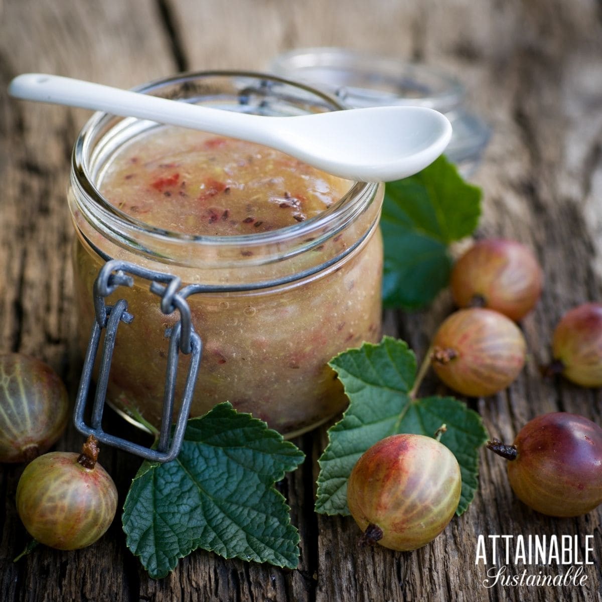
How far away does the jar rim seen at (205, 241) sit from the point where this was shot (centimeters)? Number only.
29.5
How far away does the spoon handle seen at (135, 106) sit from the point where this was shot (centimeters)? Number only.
32.2
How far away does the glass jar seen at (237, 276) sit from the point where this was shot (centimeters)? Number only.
30.2
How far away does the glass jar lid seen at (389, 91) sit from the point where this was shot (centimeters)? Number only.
49.5
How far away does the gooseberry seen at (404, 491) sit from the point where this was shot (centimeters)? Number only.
30.1
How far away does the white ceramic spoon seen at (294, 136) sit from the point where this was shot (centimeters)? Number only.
31.3
